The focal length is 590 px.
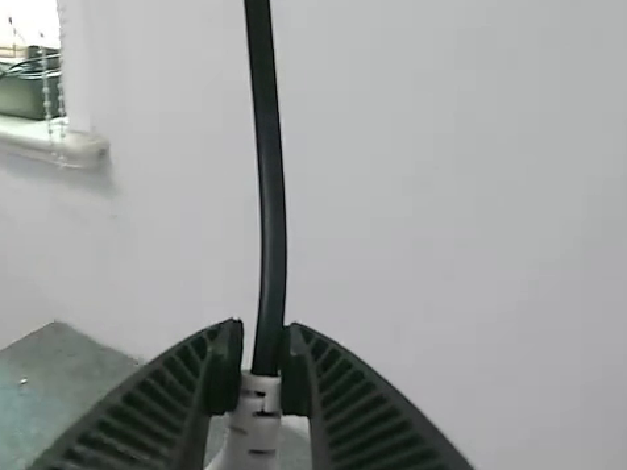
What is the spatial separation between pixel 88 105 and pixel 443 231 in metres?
0.403

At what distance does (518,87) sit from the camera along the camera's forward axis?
401mm

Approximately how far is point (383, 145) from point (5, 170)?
1.708 feet

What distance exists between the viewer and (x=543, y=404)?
1.553 feet

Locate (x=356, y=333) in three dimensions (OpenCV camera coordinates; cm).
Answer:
(3.9, 9.0, 54.6)

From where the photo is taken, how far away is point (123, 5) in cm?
56.2

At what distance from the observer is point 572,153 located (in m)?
0.398

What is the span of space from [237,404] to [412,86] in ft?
1.203

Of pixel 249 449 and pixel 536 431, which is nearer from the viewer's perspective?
pixel 249 449

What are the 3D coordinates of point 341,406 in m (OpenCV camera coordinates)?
(0.005, 0.029, 0.101)

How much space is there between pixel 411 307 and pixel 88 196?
397mm

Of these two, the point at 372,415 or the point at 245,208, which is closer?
the point at 372,415

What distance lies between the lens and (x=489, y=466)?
0.519 m

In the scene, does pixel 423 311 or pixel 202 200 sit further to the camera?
pixel 202 200

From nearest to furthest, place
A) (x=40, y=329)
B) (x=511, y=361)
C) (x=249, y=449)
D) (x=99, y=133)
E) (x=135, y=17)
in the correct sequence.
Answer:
(x=249, y=449) < (x=511, y=361) < (x=135, y=17) < (x=99, y=133) < (x=40, y=329)

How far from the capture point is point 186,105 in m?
0.563

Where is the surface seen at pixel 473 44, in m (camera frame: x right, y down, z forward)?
(0.109, -0.131, 0.407)

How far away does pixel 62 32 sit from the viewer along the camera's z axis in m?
0.607

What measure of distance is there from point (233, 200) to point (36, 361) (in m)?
0.344

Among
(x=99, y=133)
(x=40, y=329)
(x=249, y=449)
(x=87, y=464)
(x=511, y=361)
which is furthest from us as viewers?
(x=40, y=329)

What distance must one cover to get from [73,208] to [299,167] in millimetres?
330

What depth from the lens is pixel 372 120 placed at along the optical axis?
468 mm

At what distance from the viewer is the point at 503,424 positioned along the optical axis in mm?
498
